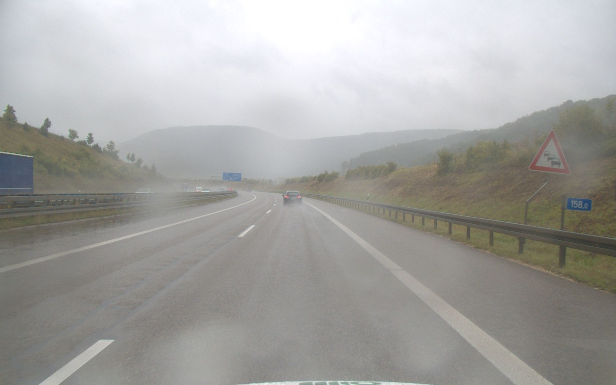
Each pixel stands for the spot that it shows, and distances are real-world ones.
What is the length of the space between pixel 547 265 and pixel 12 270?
35.1ft

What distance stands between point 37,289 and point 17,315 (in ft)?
5.80

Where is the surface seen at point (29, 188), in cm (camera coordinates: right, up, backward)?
(-2345, 10, -4281)

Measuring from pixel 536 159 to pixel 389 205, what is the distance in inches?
1359

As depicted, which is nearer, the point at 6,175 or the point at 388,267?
the point at 388,267

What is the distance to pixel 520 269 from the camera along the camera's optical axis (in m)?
11.0

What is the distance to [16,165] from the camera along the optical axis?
40.7 metres

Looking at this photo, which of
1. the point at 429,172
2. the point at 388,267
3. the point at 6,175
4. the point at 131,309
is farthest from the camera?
the point at 429,172

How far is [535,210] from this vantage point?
37.0 ft

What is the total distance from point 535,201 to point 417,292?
16.2 ft

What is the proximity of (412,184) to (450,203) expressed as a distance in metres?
19.3

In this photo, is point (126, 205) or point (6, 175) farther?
point (6, 175)

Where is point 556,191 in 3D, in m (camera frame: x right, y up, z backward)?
(5.25, -0.04, -11.16)

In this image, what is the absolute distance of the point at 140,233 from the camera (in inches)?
728

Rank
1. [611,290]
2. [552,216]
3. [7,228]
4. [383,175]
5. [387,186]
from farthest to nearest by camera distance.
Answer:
[383,175]
[387,186]
[7,228]
[552,216]
[611,290]

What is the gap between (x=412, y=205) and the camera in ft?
135

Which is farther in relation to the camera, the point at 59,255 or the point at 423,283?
the point at 59,255

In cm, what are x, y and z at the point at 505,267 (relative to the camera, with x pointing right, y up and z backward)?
(400, -155, -1078)

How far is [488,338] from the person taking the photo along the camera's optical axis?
18.0 ft

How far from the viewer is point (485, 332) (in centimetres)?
575

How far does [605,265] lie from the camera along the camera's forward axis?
1256cm

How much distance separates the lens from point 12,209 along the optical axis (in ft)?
64.1

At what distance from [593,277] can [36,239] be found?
19.4 metres
